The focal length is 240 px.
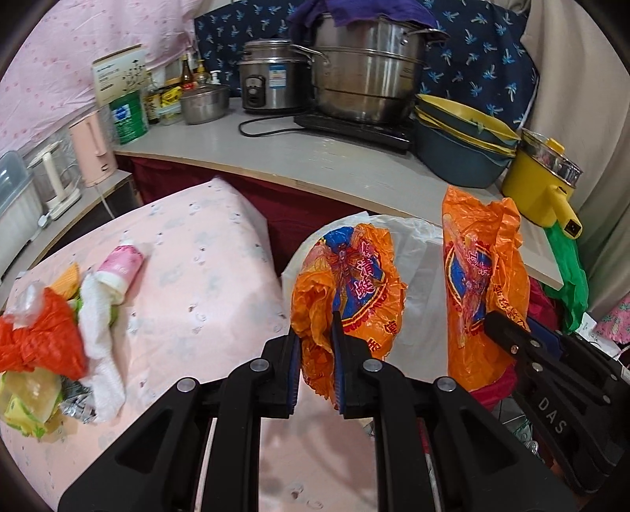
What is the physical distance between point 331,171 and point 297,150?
0.369ft

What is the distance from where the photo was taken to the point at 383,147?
48.6 centimetres

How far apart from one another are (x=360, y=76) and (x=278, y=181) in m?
0.293

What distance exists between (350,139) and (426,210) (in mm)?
283

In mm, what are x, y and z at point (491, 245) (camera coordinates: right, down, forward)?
(134, -8, 150)

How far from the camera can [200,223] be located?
34.0 cm

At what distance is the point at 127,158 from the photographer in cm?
61.8

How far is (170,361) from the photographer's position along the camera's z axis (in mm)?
198

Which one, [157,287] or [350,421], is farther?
[157,287]

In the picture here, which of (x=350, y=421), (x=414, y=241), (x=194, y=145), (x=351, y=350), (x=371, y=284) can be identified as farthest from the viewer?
(x=194, y=145)

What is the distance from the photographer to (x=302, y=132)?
1.756ft

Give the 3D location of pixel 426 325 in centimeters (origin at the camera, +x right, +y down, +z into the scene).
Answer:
(18.5, 11.7, 36.2)

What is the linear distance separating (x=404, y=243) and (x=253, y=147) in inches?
14.38

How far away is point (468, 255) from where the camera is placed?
15.3 centimetres

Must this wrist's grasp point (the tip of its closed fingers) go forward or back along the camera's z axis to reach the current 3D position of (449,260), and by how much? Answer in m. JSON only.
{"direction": "forward", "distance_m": 0.023}

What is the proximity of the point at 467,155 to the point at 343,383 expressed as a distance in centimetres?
42.9

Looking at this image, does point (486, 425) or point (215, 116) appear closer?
point (486, 425)

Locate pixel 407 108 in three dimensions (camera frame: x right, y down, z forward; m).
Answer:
(0.220, -0.352, 0.473)

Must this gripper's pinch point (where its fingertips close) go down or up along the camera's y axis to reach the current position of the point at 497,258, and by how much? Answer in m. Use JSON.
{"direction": "up", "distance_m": 0.033}

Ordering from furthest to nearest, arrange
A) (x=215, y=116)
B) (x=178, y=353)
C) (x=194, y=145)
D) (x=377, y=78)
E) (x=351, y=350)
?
1. (x=215, y=116)
2. (x=194, y=145)
3. (x=377, y=78)
4. (x=178, y=353)
5. (x=351, y=350)

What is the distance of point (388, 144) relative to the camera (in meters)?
0.465

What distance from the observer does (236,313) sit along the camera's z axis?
0.241 meters

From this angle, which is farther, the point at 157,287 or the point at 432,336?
the point at 432,336

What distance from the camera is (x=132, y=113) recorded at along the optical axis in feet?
1.849

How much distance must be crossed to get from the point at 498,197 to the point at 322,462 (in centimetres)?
55.1

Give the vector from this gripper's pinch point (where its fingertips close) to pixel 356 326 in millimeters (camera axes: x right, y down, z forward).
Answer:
(25, 9, 13)

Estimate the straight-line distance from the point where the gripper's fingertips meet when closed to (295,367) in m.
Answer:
0.049
